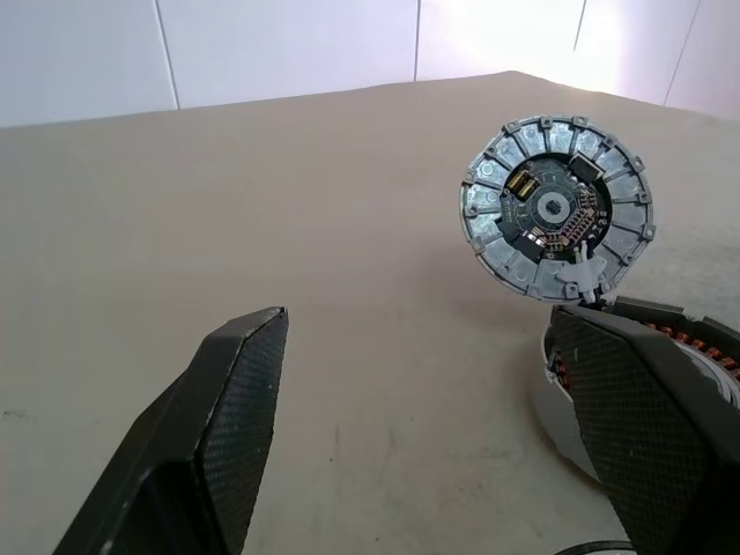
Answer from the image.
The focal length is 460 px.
<question>what's the gap in depth from the spot at (576, 309) to the spot at (372, 485)
(Unit: centimeters)</question>
<answer>Estimated 6.4cm.</answer>
<question>Determine the distance from the spot at (57, 467) to the spot at (182, 56). (Unit: centimeters)</question>
<answer>Roughly 57.2cm.</answer>
<question>How far away from the viewer does the spot at (666, 533) sit? (Unit: centimeters)</question>
<answer>The spot at (666, 533) sits about 6.4cm away.</answer>
<question>camera to the spot at (57, 467) distance pls
(Unit: centimeters)</question>
<answer>Roughly 16.6cm.</answer>
<question>Which is closer: the spot at (393, 15), the spot at (441, 331)?</question>
<answer>That's the spot at (441, 331).</answer>
<question>How far away from the viewer does the spot at (182, 56) sit? (Unit: centimeters)</question>
<answer>58.7cm or so.</answer>
<question>Please estimate how far the spot at (576, 309) lies from the spot at (441, 331). (Unit: centimeters)</question>
<answer>13.7cm</answer>
<question>Can you measure the spot at (393, 15) to the spot at (372, 485)? (Unit: centimeters)</question>
<answer>Approximately 74.0cm.</answer>
